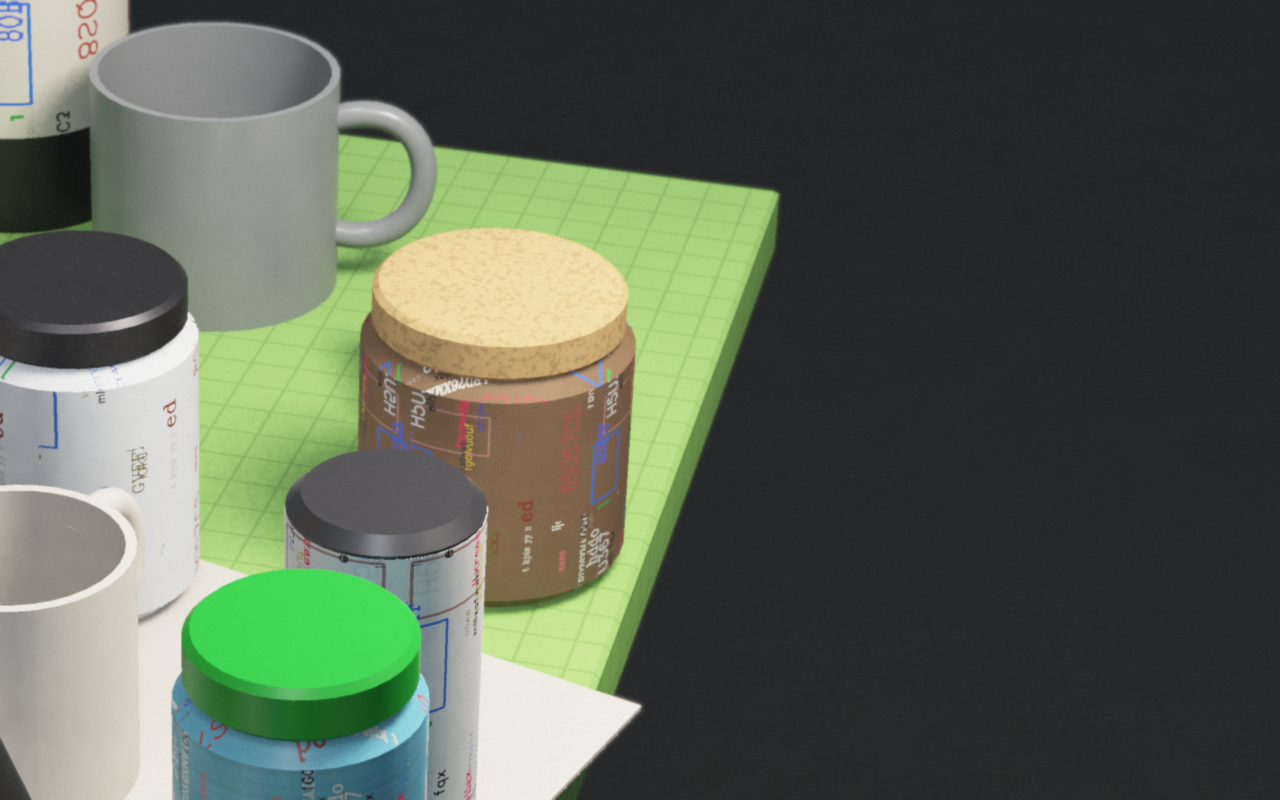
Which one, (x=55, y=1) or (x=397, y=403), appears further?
(x=55, y=1)

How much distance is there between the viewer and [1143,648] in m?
2.729

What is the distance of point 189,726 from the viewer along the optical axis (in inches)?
32.55

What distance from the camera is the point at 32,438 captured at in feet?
3.452

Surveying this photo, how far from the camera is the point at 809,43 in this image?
377.2cm

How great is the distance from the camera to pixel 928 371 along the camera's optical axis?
10.231 ft

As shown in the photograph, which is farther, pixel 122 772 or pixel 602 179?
pixel 602 179

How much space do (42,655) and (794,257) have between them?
93.31 inches

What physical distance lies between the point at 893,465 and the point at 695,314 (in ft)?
5.477

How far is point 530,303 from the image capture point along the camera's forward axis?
1.093 metres

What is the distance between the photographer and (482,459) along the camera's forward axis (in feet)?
3.563

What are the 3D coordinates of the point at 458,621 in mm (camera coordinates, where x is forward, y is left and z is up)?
(911, 48, -58)

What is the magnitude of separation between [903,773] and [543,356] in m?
1.528

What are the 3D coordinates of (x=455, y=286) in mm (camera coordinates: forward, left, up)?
(1101, 58, 36)

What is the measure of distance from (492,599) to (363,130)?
2432mm

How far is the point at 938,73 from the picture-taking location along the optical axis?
3719mm

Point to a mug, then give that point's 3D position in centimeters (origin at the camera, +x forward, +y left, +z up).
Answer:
(239, 171), at (124.5, 14.3, 8.2)

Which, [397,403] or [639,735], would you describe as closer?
[397,403]
